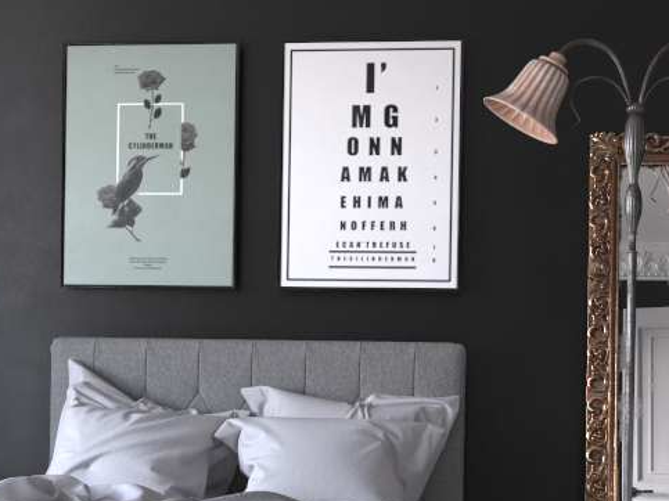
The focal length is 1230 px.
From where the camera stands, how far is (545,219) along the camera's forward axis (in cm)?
524

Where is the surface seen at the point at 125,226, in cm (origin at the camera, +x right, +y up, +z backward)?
(-91, 10, -543)

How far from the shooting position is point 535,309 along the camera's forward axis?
5209mm

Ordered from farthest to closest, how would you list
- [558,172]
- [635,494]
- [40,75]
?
1. [40,75]
2. [558,172]
3. [635,494]

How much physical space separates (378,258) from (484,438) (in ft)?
2.93

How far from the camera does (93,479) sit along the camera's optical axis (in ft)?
15.1

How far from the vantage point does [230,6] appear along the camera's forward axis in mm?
5514

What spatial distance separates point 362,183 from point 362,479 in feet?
4.61

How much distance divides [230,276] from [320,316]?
427mm

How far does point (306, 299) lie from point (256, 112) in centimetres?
85

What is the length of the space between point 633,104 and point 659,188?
27.7 inches

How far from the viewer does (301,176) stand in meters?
5.35

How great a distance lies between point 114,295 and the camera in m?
5.46

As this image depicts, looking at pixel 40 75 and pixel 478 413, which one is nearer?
pixel 478 413

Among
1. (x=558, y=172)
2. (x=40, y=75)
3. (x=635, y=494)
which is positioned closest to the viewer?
(x=635, y=494)

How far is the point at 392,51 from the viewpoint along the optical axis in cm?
535

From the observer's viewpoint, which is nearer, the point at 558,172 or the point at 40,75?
the point at 558,172

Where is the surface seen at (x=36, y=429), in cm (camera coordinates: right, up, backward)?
(-133, -80, -545)

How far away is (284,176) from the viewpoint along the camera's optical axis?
536 cm

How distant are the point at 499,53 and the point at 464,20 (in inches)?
8.2

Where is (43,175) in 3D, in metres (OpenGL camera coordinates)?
(-1.29, 0.33, -5.56)

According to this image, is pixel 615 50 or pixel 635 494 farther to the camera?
pixel 615 50

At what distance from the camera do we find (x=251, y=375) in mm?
5176
